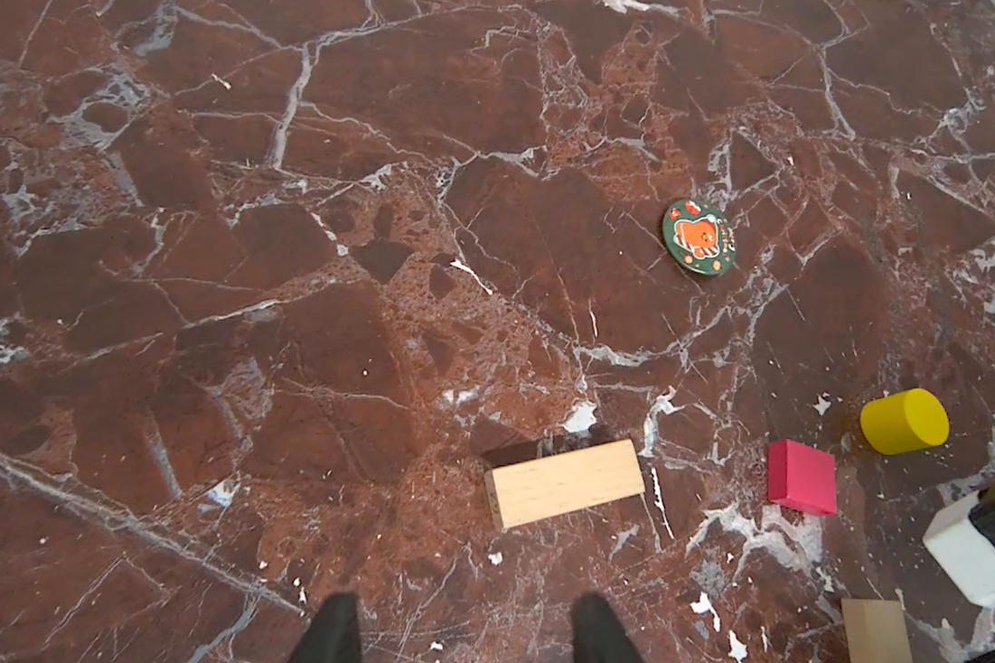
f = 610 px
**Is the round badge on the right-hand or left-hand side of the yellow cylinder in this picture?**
left

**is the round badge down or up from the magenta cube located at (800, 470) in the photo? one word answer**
up

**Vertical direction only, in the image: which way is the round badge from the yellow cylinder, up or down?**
up

